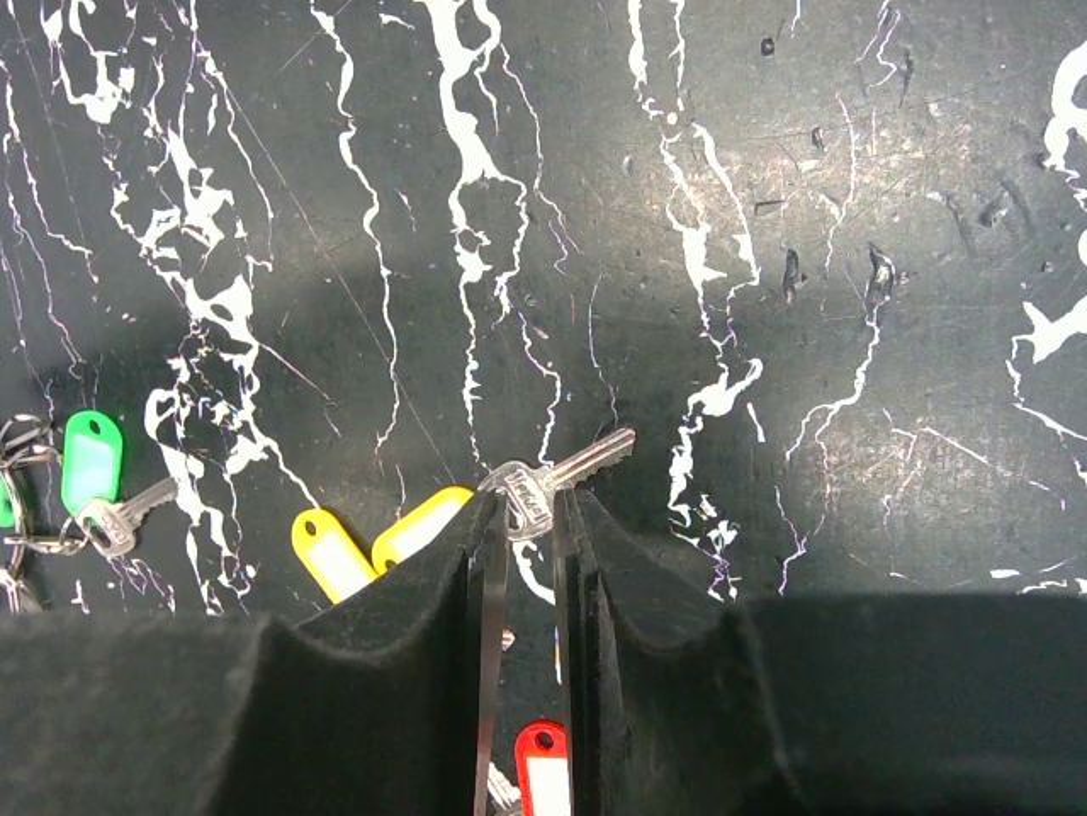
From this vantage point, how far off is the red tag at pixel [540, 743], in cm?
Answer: 22.2
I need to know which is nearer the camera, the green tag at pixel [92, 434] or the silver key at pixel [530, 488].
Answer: silver key
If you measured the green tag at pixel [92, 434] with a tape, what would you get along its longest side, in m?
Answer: 0.035
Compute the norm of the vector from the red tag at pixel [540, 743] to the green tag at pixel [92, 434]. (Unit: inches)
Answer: 7.9
